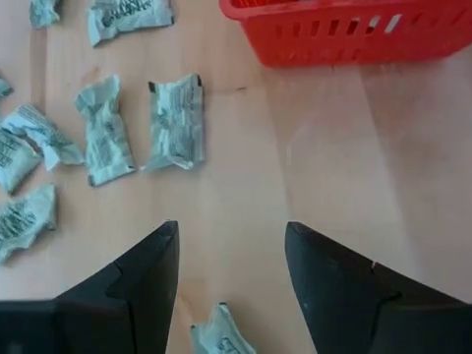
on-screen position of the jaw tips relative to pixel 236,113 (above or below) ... below
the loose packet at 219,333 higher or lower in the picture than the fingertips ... lower
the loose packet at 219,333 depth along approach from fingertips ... 1.2 centimeters
